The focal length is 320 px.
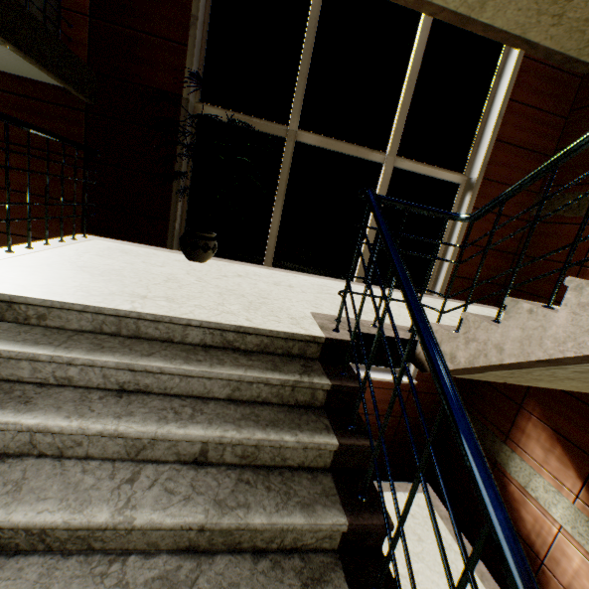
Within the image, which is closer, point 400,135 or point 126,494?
point 126,494

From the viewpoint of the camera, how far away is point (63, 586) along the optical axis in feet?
3.60

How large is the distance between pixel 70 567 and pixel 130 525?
0.25 metres

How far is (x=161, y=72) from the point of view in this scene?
358cm

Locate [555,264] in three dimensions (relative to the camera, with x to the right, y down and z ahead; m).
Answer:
(3.48, -0.39, 4.29)

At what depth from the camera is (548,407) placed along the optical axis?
4054mm

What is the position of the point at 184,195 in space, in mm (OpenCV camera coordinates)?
(-1420, -1265, 4090)

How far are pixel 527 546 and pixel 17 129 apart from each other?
7840 millimetres

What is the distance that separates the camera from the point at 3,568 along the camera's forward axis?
1.11 metres

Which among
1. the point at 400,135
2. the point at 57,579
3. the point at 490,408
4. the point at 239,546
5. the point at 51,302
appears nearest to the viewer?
the point at 57,579

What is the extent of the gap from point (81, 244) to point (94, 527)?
291cm

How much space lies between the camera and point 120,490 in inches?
51.5

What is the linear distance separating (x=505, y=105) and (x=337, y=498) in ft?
16.9

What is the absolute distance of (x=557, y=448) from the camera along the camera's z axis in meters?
3.87

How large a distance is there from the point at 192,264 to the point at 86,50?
2530 mm

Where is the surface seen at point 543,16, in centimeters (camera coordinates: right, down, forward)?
(269, -300, 352)

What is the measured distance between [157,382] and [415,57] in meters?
4.78

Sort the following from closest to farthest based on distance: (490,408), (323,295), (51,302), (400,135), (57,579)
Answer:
(57,579)
(51,302)
(323,295)
(400,135)
(490,408)

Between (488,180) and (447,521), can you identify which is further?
(447,521)

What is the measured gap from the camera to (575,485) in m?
3.62

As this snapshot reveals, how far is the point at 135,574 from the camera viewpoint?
3.86ft

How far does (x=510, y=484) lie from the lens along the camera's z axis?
14.3 ft

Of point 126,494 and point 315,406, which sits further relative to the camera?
point 315,406
